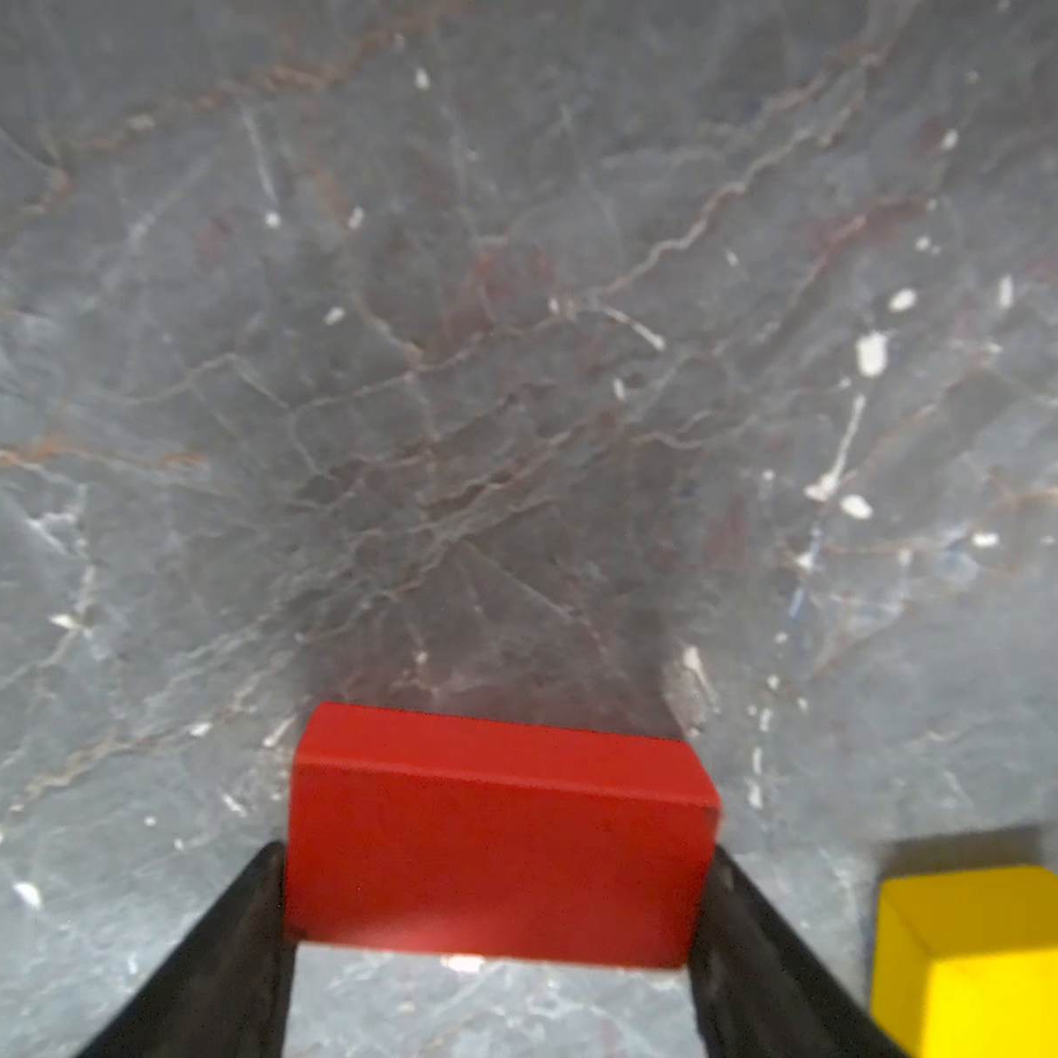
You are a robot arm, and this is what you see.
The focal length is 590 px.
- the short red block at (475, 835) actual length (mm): 59
